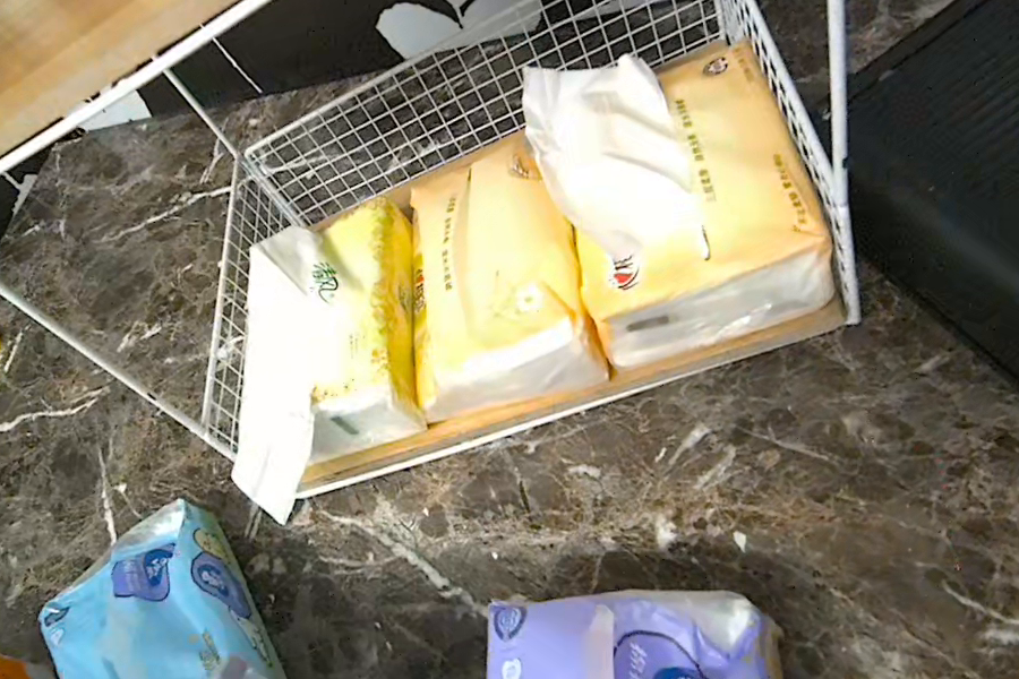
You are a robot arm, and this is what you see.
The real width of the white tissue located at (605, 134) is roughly 6.2 centimeters.
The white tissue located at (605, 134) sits 35.3 centimeters from the camera.
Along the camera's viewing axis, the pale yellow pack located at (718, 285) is 31.2 centimeters out.
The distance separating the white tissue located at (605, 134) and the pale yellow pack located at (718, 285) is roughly 8.8 centimeters.
